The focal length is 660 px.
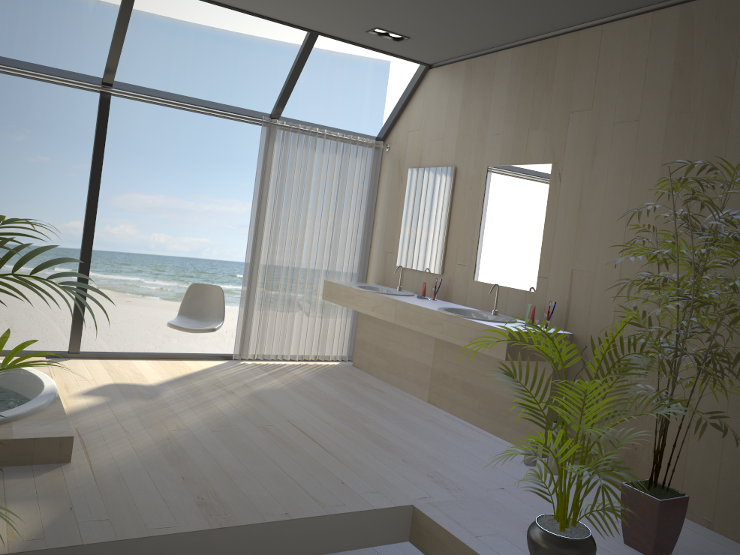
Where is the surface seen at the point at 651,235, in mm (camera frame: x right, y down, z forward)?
(1575, -234, 3703)

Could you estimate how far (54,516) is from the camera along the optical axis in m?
2.61

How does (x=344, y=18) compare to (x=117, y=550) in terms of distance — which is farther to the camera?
(x=344, y=18)

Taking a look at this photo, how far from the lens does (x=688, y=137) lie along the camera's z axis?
3.54 m

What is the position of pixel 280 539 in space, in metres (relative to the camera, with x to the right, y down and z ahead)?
(-0.37, 1.09, 2.83)

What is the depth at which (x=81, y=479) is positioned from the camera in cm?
298

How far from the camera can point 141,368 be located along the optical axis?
16.7 ft

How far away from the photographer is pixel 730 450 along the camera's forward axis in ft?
10.7

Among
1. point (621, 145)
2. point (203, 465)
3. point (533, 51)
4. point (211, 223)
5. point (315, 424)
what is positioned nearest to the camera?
point (203, 465)

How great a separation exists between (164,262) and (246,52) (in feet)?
17.3

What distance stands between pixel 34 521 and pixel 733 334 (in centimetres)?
319

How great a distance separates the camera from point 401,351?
18.1 feet

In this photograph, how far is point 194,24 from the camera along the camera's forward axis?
14944 mm

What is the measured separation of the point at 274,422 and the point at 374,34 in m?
2.94

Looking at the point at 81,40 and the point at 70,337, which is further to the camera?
the point at 81,40

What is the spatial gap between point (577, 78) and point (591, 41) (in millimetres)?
238

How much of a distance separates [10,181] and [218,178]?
4.30m

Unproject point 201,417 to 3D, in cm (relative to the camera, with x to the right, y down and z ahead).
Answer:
(-102, 84, 408)

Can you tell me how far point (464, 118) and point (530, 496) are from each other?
2959 mm

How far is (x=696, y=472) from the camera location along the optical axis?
3.41 m

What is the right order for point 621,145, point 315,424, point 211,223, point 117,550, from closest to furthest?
point 117,550 < point 621,145 < point 315,424 < point 211,223

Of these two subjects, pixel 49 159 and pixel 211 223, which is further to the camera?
pixel 211 223

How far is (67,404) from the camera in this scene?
13.1 feet
